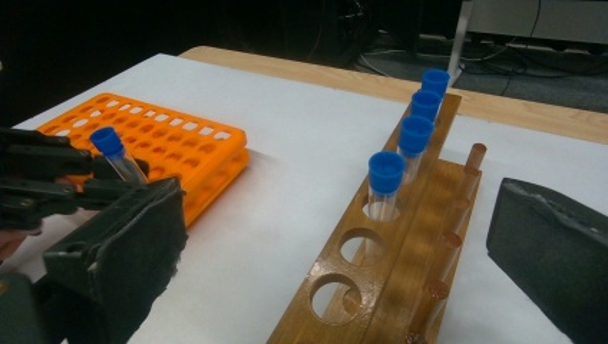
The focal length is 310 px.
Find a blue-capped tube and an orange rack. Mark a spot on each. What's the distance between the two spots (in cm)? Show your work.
Blue-capped tube: pixel (103, 138), depth ≈ 20.2 cm
Orange rack: pixel (191, 146), depth ≈ 30.9 cm
Difference across the image ≈ 1.9 cm
Depth difference = 30.9 - 20.2 = 10.7 cm
Straight-line distance = √(difference across the image² + depth difference²) = √(1.9² + 10.7²) = 10.9 cm
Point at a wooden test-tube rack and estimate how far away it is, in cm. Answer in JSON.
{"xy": [403, 306], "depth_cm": 20.3}
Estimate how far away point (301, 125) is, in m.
0.390
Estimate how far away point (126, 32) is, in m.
1.135
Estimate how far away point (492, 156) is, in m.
0.314
